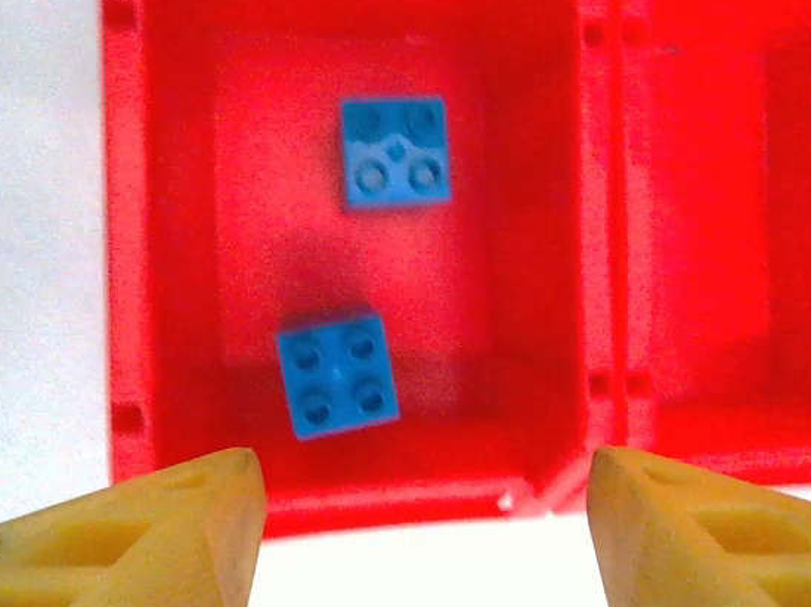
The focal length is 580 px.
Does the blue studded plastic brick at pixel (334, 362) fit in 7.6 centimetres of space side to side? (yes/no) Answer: Yes
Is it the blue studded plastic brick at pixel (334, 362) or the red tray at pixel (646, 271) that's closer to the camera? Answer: The red tray
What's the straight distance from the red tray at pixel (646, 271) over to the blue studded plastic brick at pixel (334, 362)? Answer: About 9.1 centimetres
